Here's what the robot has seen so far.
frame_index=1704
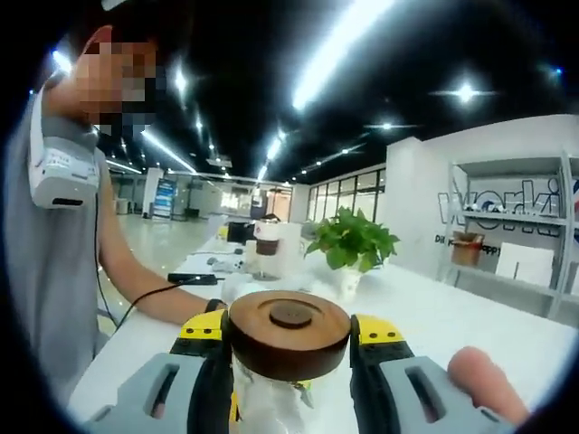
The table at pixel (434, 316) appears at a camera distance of 0.42 metres.
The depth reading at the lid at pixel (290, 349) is 0.07 metres.
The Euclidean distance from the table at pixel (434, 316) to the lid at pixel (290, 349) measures 0.59 metres.
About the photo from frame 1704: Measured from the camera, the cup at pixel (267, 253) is 0.61 metres away.
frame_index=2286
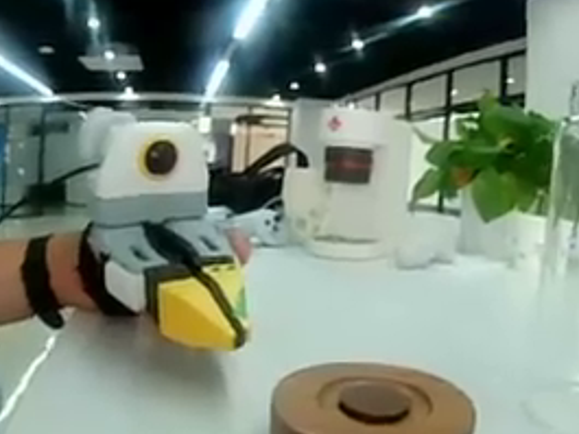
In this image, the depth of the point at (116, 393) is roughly 0.20 metres.
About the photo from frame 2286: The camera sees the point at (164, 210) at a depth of 0.29 metres.
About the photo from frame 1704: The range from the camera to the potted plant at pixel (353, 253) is 0.67 metres.
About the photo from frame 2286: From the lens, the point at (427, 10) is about 3.86 metres away.
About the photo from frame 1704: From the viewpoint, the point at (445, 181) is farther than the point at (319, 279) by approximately 1.41 metres.
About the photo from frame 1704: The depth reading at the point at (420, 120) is 2.33 metres.
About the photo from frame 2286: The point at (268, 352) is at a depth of 0.27 metres.
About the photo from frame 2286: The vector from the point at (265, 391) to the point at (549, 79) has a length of 3.54 metres.
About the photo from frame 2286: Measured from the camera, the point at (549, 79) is 2.96 metres away.
